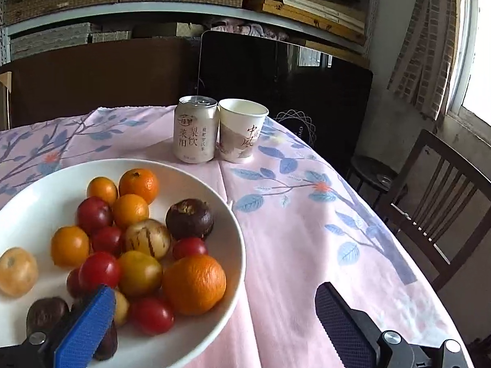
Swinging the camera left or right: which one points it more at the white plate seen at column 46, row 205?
left
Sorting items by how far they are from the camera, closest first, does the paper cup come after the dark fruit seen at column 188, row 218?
yes
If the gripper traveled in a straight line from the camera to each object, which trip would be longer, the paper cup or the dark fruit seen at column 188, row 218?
the paper cup
